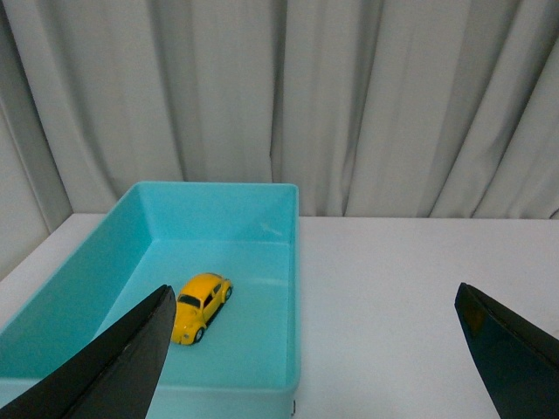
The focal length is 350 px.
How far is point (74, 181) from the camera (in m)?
0.53
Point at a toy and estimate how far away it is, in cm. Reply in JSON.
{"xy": [206, 291], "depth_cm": 37.4}
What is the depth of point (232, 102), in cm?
46.0
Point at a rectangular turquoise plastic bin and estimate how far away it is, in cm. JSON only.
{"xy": [169, 231], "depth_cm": 53.9}
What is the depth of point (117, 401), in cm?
7.1
